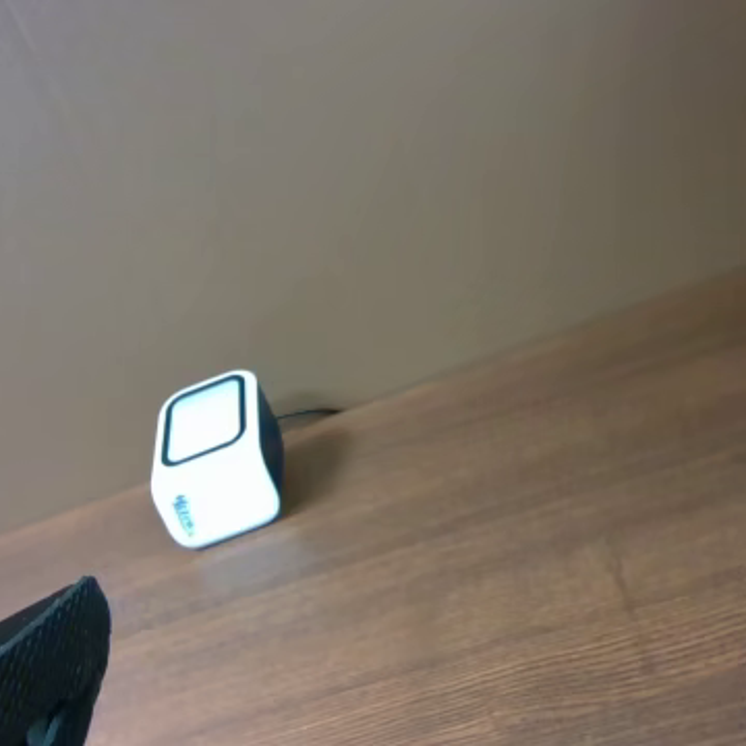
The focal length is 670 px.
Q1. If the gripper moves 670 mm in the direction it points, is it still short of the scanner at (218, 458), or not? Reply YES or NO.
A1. NO.

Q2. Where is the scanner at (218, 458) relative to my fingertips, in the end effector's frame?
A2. Left: 16.3 cm; down: 19.7 cm; forward: 35.7 cm.

